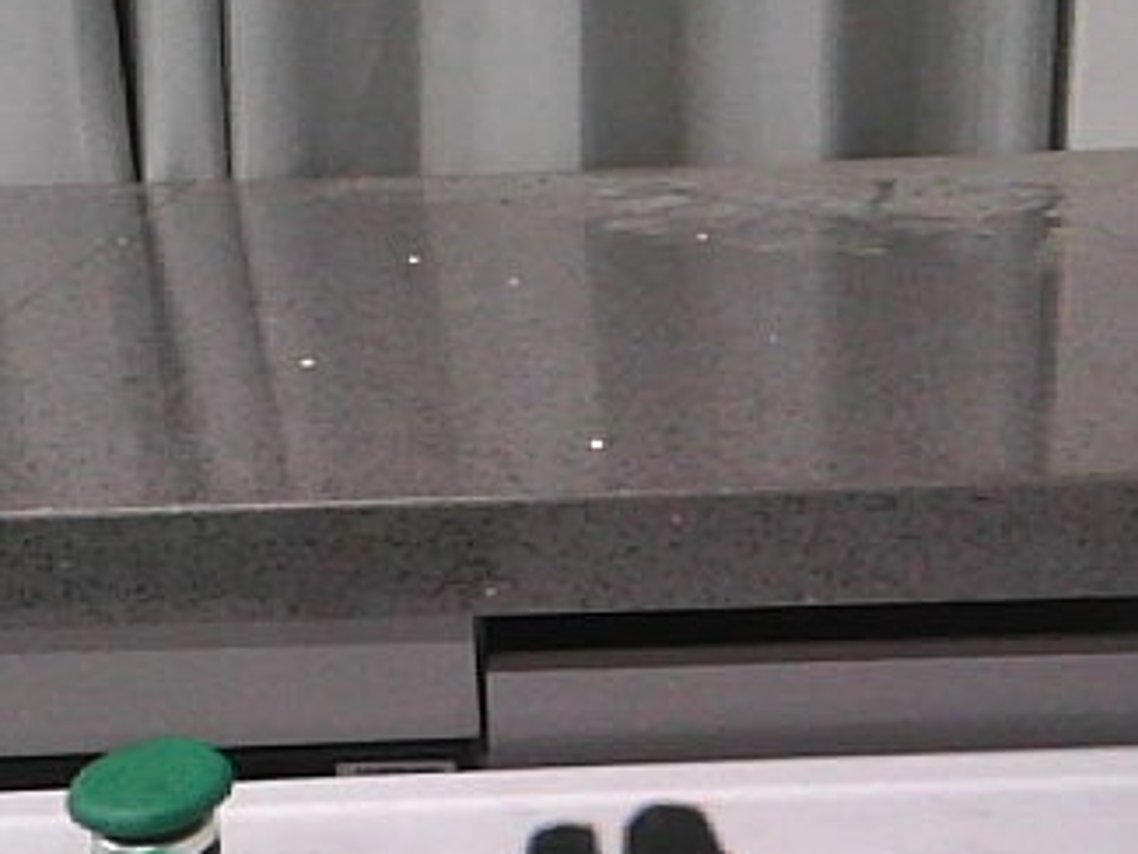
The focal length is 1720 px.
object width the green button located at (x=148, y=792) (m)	0.038
